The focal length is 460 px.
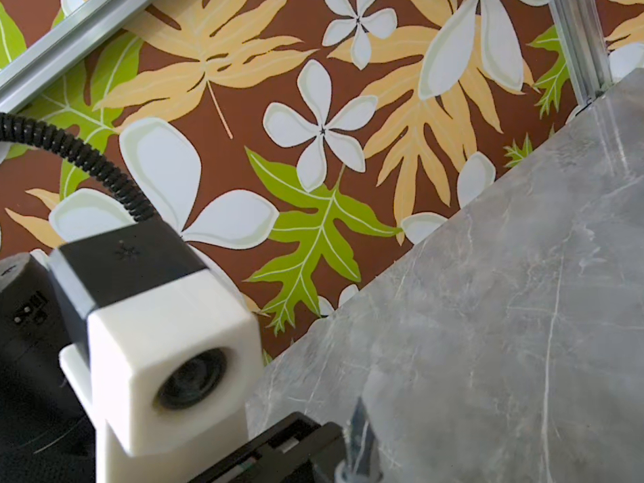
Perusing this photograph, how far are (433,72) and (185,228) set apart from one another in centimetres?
38.2

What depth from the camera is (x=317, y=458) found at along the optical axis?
5.73 inches

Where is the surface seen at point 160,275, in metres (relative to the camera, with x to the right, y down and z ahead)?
(-0.036, 0.008, 0.105)

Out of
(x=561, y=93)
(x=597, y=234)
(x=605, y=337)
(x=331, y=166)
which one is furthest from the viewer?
(x=561, y=93)

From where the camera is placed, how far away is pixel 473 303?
470 millimetres

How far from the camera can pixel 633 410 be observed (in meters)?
0.291

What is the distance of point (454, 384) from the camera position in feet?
1.319

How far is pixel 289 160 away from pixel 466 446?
40.2 cm

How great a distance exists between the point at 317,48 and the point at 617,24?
0.397m

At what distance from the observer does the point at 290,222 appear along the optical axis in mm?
641

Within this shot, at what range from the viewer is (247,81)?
1.906 feet

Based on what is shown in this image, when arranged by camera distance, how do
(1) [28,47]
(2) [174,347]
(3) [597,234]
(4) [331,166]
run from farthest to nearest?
(4) [331,166] > (1) [28,47] > (3) [597,234] > (2) [174,347]

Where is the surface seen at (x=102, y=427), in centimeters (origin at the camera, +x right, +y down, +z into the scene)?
(-5.0, 4.0, 10.4)

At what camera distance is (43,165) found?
0.548 m

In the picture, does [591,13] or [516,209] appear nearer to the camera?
[516,209]

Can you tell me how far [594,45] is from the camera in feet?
2.131

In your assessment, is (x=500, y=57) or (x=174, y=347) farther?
(x=500, y=57)

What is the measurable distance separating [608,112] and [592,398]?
410 mm

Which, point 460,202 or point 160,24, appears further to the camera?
point 460,202

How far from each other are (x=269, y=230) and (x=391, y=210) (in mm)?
180

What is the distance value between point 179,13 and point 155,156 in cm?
14.8

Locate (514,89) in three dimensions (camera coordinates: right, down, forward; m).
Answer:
(0.280, -0.201, 0.675)

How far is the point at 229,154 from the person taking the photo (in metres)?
0.597
